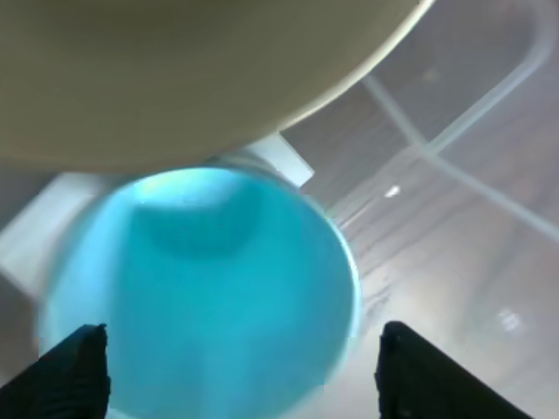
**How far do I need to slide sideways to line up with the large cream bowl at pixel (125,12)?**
left by 0.035 meters

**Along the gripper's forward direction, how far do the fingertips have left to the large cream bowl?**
about 0.098 meters

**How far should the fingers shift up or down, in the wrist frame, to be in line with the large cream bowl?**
up by 0.051 meters

